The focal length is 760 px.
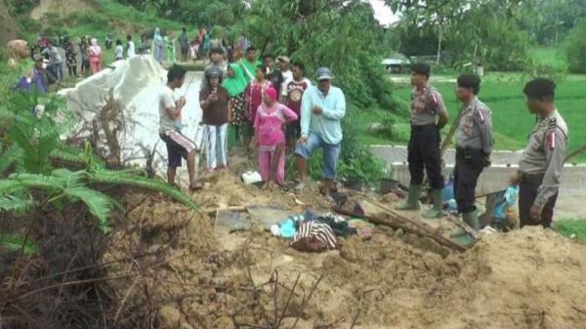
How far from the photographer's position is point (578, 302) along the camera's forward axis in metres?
4.34

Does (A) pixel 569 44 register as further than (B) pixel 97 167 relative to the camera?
Yes

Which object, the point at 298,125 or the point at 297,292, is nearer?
the point at 297,292

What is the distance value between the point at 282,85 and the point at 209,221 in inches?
189

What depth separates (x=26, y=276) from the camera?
3363mm

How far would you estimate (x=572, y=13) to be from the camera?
71.8 meters

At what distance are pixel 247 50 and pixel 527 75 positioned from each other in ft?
13.9

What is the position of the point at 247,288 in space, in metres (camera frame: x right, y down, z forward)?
(-0.24, 0.64, 3.97)

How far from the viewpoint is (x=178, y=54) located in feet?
116

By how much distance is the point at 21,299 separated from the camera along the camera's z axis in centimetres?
322

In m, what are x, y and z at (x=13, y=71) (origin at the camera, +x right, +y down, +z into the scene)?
(-1.68, -0.56, 4.57)

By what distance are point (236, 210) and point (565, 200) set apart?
774 cm

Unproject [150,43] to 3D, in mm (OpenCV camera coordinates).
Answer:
(-6806, -5800, 36594)

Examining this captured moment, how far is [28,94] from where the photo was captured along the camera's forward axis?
4234mm

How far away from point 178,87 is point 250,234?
2.72m

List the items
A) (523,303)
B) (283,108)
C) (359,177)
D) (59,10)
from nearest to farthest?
(523,303) < (283,108) < (359,177) < (59,10)

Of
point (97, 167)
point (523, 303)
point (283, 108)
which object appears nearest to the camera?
point (97, 167)

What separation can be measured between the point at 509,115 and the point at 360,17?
19.4m

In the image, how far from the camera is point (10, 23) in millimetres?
27406

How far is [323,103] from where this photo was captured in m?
8.80

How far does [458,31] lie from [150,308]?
5.35m

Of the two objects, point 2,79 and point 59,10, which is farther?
point 59,10

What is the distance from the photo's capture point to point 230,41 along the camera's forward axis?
12984 millimetres
